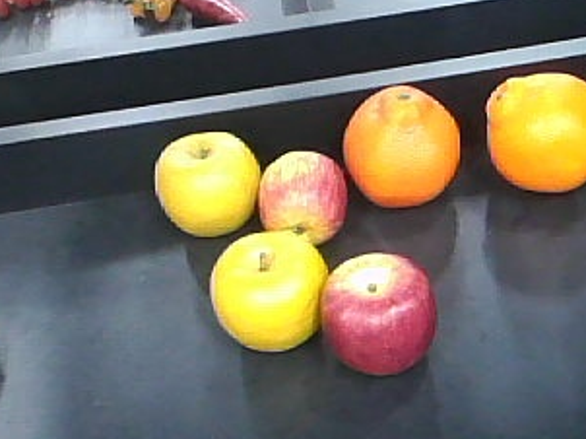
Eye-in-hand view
> Point x=456, y=313 or point x=336, y=43: which one is farther away from the camera? Use a full sentence.
Between point x=456, y=313 and point x=336, y=43, the greater distance from the camera belongs to point x=336, y=43.
> I'd like the distance from the camera to point x=552, y=100. Use a full sentence.
The distance between the camera and point x=552, y=100 comes out to 0.699 metres.
> Where along the depth axis is point x=474, y=300, counting from the camera? Use a full sentence.
The distance from the camera to point x=474, y=300 is 0.674 metres.
> From this vantage point, how far off is point x=472, y=191? Use a full sentence.
Relative to the camera, point x=472, y=191 sits at a depth of 0.763 metres.
> Which is at a greater distance from the camera, point x=35, y=169 or point x=156, y=371? Use a full sentence.
When point x=35, y=169 and point x=156, y=371 are compared by camera distance, the farther is point x=35, y=169.
